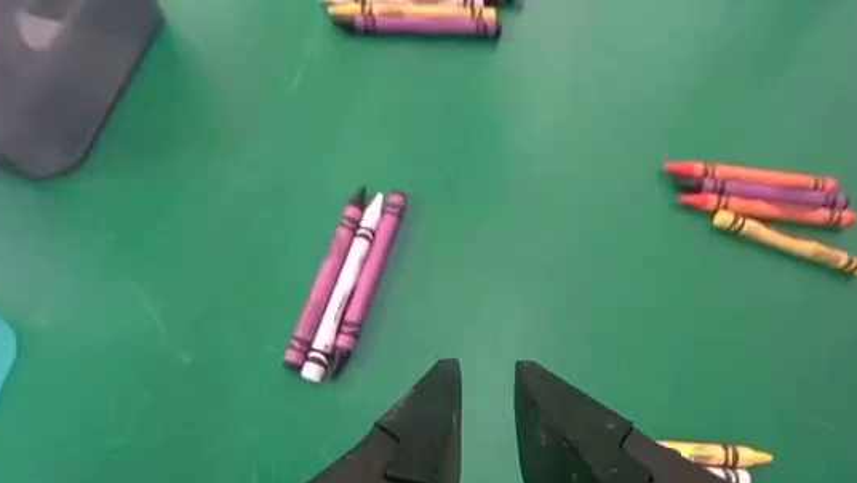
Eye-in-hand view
After turning the picture upside down, would the yellow crayon at (731, 223) end up nearer the top edge than the white crayon at (315, 367)? no
To put the white crayon at (315, 367) on the opposite side of the yellow crayon at (731, 223) in the camera's view, should it be moved right or left? right
Which side of the white crayon at (315, 367), left or right in the image, would need padding to protect it from a sideways knock against the yellow crayon at (731, 223)? right
If a waterline drawn on the image rose steadily from its bottom edge, which of the yellow crayon at (731, 223) or the white crayon at (315, 367) would it reach last? the yellow crayon
